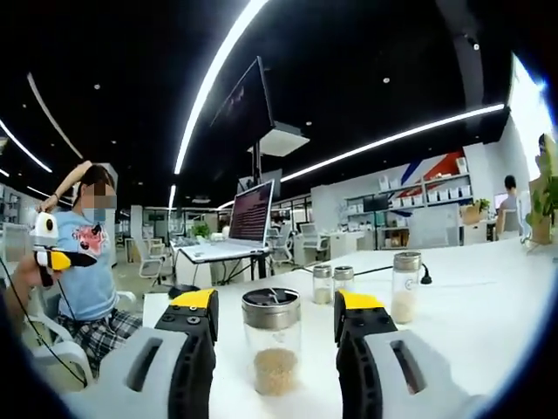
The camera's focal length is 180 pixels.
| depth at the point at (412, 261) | 8.9 in |
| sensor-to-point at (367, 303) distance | 3.2 in |
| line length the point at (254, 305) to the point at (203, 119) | 132.7 in |
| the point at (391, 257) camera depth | 30.2 in |
